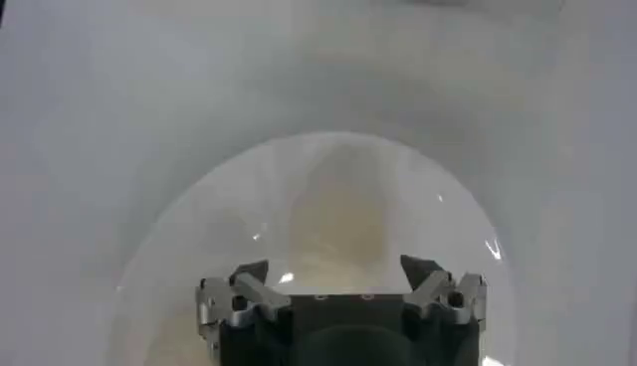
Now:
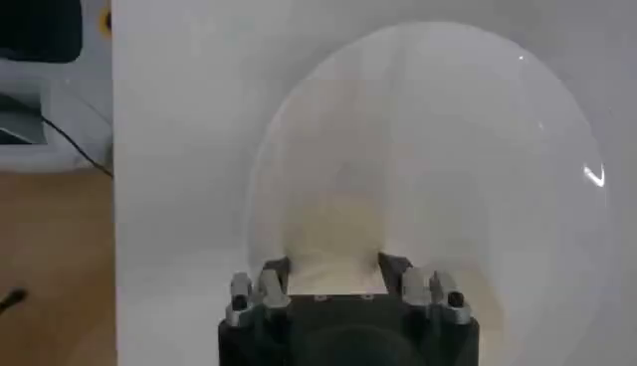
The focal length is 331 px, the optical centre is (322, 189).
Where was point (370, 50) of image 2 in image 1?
[286, 150]
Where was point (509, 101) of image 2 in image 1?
[431, 216]
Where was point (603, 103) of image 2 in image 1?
[528, 224]
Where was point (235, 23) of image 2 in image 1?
[145, 96]
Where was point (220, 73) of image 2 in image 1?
[118, 148]
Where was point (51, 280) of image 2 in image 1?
out of view
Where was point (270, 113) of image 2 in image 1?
[169, 199]
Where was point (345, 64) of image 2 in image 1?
[257, 161]
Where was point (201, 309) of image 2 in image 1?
out of view
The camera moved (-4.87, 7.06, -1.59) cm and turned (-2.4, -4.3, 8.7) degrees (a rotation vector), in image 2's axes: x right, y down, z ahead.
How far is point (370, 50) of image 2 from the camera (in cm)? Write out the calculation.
Same point in image 1: (286, 150)
Lens distortion: small
Without the rotation = (286, 150) rotated by (2.4, 4.3, -8.7) degrees = (304, 140)
Disparity in y = 140 − 50 = 90 px
Pixels from centre = 140 − 189 = -49 px
Depth = (focal length × move down − pixels from centre × move ahead) ÷ disparity = (331 × 7.06 − (-49) × (-1.59)) ÷ 90 = (2336.86 − 77.91) ÷ 90 = 2258.95 ÷ 90 = 25.1 cm
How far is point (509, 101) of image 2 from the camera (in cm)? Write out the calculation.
Same point in image 1: (431, 216)
Lens distortion: small
Without the rotation = (431, 216) rotated by (2.4, 4.3, -8.7) degrees = (461, 184)
Disparity in y = 184 − 101 = 83 px
Pixels from centre = 184 − 189 = -5 px
Depth = (focal length × move down − pixels from centre × move ahead) ÷ disparity = (331 × 7.06 − (-5) × (-1.59)) ÷ 83 = (2336.86 − 7.95) ÷ 83 = 2328.91 ÷ 83 = 28.1 cm
